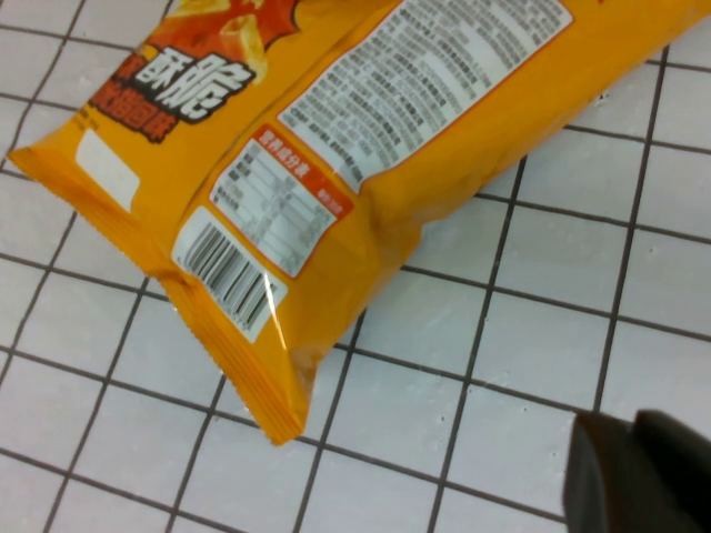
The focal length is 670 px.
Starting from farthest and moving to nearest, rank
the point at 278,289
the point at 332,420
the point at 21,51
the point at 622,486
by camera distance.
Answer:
the point at 21,51 → the point at 332,420 → the point at 278,289 → the point at 622,486

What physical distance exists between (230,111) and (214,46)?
0.098ft

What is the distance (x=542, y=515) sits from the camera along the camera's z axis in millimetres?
241

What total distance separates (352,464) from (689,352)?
13.2 cm

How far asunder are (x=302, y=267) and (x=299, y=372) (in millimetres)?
35

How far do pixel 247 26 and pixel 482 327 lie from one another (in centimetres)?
14.2

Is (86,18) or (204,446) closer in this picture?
(204,446)

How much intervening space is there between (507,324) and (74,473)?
180 millimetres

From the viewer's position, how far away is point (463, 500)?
0.246 m

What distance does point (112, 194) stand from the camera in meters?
0.245

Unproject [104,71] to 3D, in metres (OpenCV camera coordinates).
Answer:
(-0.121, -0.103, 0.332)

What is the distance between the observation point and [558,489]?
24.3 cm

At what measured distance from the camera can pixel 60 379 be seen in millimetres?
283

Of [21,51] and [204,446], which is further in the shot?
[21,51]

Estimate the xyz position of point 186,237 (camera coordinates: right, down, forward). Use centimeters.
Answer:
(-5.6, -1.5, 22.5)

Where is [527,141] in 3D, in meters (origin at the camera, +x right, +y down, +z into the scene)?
(0.064, -0.051, 0.248)

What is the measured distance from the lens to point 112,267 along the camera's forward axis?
29.7 centimetres

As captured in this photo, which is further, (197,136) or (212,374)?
(212,374)

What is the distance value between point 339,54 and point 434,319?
0.354 feet

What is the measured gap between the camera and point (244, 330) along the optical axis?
0.217 m

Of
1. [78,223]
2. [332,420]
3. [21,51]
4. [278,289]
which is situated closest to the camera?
[278,289]

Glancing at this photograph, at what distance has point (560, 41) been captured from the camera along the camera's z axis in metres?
0.230

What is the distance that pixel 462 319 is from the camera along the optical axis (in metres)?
0.268
